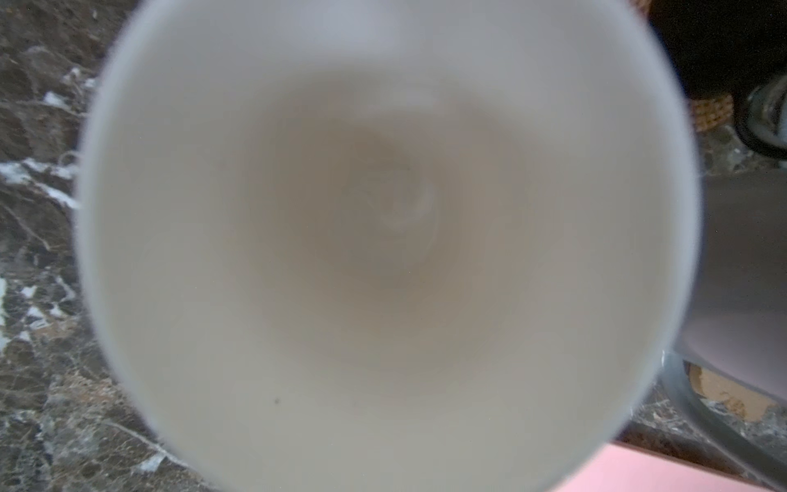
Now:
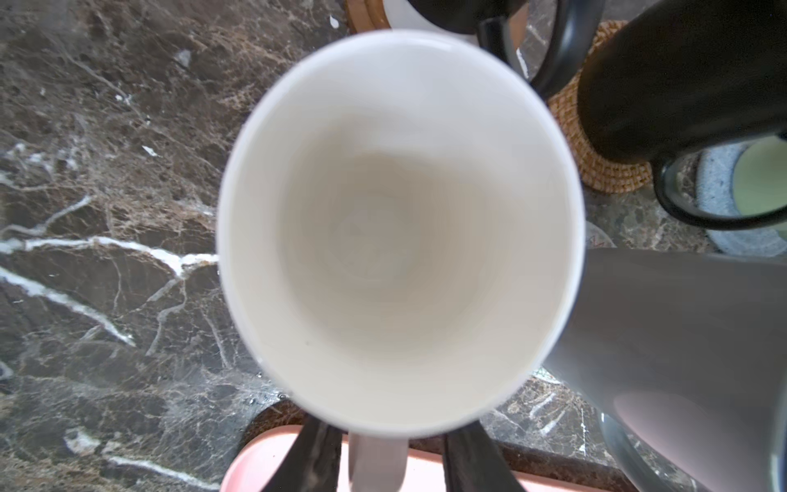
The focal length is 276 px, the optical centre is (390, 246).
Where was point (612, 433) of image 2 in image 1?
[674, 382]
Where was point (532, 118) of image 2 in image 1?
moved
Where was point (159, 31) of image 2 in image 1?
out of view
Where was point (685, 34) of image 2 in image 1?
out of view
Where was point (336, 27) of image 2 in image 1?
out of view
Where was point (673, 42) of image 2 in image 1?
out of view
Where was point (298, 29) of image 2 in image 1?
out of view
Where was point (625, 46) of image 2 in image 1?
out of view
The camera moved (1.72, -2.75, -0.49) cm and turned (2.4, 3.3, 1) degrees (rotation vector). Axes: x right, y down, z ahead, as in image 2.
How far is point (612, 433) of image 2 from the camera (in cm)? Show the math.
In image 1: (674, 382)
Lens distortion: small, but non-square pixels can throw off triangulation
Depth by eye ≈ 15.6 cm
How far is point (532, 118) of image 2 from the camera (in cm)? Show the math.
In image 1: it moved, so can't triangulate
Depth by eye ≈ 6.2 cm
